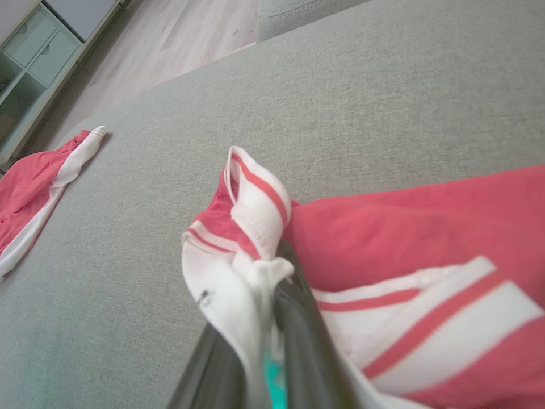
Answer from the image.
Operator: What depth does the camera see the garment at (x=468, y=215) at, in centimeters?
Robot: About 13.2 centimeters.
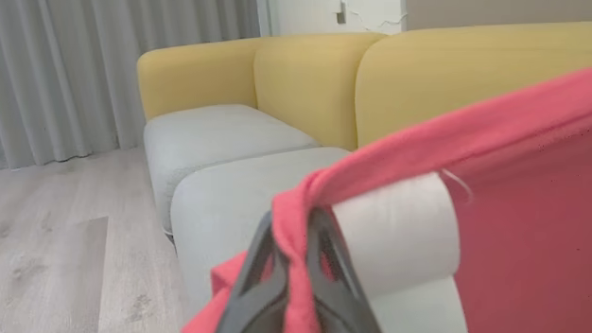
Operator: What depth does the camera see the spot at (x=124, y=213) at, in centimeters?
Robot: About 204.7 centimeters.
